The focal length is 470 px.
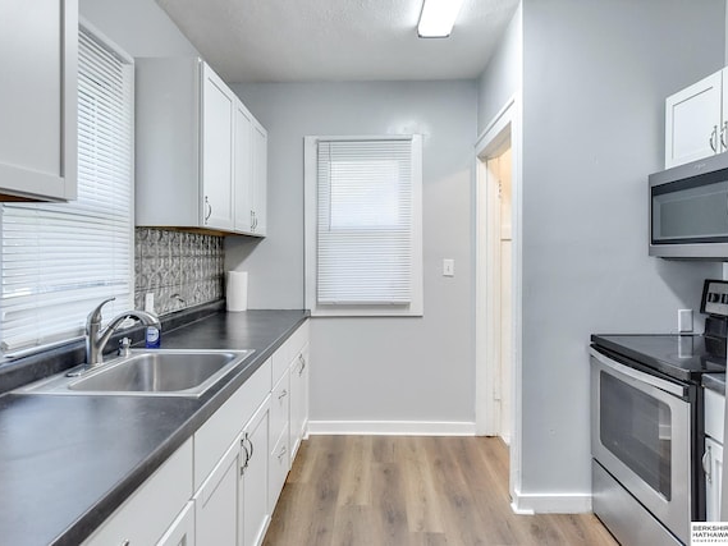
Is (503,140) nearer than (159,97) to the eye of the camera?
No

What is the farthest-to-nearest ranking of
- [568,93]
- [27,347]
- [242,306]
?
1. [242,306]
2. [568,93]
3. [27,347]

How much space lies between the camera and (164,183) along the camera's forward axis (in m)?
2.08

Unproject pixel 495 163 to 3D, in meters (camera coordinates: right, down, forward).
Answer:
(0.91, -0.76, 3.23)

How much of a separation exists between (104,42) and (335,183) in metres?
1.74

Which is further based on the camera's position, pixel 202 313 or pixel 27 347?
pixel 202 313

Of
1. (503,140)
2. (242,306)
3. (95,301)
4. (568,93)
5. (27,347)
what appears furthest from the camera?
(242,306)

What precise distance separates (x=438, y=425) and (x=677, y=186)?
2130mm

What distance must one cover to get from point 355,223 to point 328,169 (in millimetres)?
425

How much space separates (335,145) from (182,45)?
3.69 feet

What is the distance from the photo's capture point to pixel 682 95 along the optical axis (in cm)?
207

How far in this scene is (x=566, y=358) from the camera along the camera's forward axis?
228cm

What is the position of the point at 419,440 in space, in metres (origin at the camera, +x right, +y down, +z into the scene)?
(0.38, 1.15, 3.22)

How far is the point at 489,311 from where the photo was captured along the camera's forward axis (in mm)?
3188

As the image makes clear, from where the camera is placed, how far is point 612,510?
6.80 feet

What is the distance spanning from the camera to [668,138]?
2170 mm

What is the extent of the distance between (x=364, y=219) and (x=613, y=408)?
6.36 feet

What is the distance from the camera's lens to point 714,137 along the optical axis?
6.02ft

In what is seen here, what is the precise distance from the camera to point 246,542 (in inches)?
66.2

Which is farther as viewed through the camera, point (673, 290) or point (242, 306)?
point (242, 306)

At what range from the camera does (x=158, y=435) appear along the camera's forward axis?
1009mm

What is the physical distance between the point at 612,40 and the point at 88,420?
2629 millimetres

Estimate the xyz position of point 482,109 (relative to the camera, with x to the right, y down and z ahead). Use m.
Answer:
(0.79, -1.09, 3.10)
